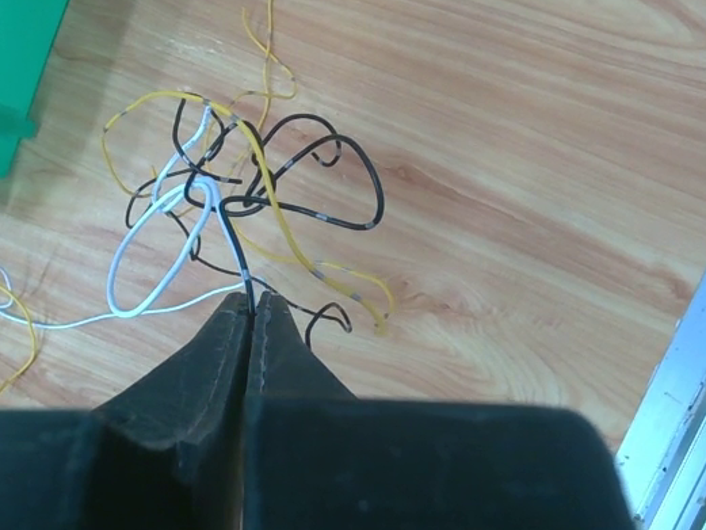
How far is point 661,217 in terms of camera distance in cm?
29.7

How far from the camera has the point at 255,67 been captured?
0.998 ft

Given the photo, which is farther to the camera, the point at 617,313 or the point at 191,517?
the point at 617,313

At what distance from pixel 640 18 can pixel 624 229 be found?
0.101 meters

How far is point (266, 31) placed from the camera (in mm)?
303

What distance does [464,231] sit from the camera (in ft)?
0.990

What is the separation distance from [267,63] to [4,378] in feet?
0.778

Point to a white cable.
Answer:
(134,313)

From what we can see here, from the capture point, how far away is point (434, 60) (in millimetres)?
299

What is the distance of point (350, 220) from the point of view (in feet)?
0.999

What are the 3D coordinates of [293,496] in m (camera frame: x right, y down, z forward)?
(-0.003, 0.012, 0.032)

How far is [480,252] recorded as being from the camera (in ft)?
0.990

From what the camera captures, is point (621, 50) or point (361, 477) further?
point (621, 50)

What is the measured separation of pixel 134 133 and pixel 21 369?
0.152 m

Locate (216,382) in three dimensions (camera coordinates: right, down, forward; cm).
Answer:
(-2.1, 1.8, 8.8)

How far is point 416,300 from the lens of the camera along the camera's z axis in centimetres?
30.4

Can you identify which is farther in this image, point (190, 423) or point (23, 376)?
point (23, 376)

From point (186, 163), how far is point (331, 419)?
0.969 feet

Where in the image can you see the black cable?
(237, 250)
